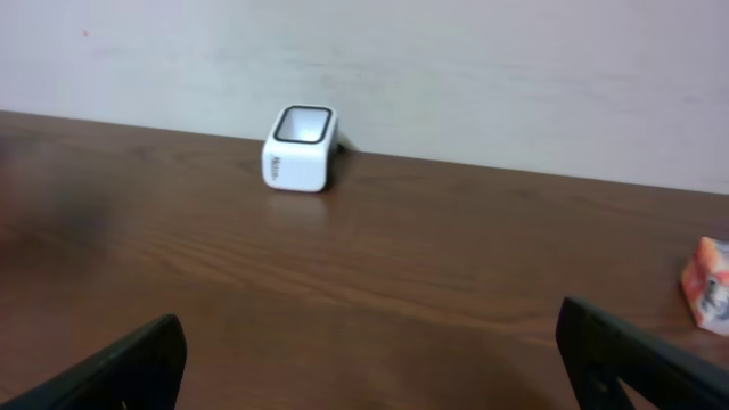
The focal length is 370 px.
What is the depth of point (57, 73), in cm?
70.3
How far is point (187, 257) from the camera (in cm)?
37.9
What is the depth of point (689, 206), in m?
0.501
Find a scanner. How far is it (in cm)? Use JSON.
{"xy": [301, 148], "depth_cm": 47.6}
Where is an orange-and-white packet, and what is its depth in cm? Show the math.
Pixel: (709, 285)
Opposite edges: (704, 237), (704, 329)
Size in the image = 329 - 237 = 92 px
Actual size ≈ 8.3 cm
Distance from the camera = focal length × actual size / size in the image = 370 × 8.3 / 92 = 33.4 cm
